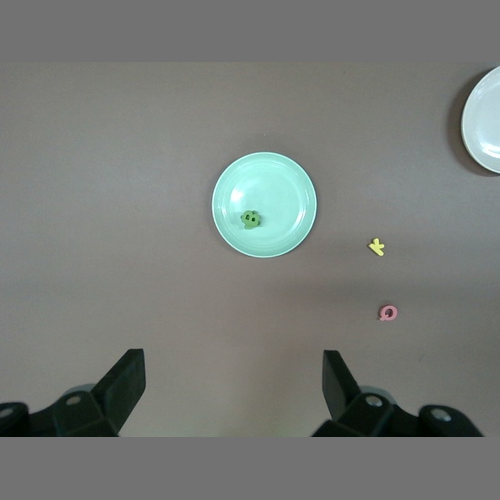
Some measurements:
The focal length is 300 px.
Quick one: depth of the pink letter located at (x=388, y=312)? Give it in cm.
About 62.9 centimeters
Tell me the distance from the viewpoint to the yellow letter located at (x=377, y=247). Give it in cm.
About 60.7 centimeters
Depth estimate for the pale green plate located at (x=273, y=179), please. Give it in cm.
About 59.1 centimeters
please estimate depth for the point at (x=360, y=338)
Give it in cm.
About 64.3 centimeters
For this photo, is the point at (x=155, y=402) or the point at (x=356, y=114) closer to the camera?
The point at (x=356, y=114)
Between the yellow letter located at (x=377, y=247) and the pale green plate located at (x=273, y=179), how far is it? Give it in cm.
About 24.7 centimeters
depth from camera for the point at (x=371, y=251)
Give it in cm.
About 61.5 centimeters
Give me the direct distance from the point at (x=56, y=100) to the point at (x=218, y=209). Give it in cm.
About 37.7 centimeters
